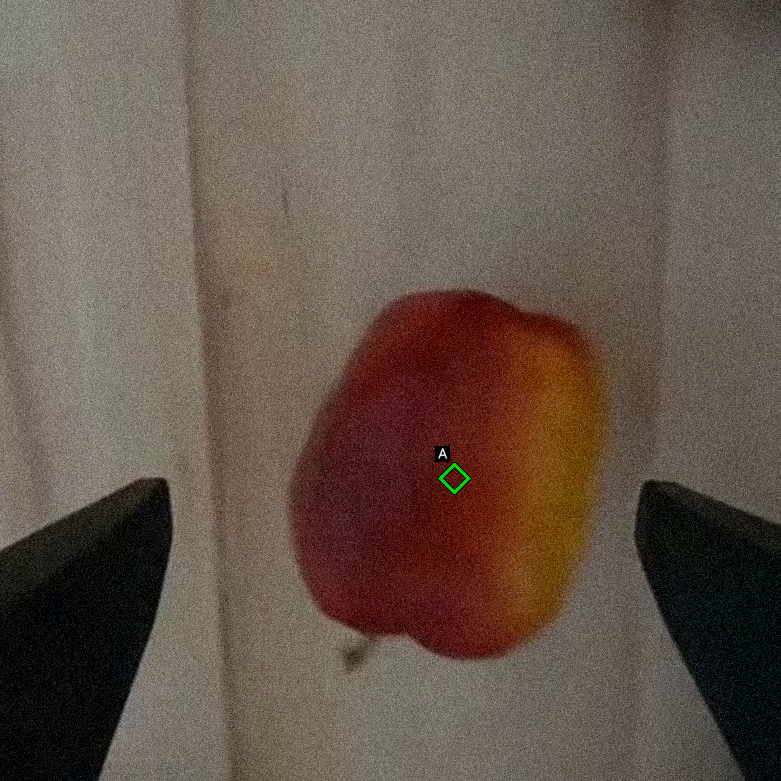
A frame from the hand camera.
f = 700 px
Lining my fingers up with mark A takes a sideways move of 1.3 centimetres to the right.
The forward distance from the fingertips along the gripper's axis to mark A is 4.7 centimetres.
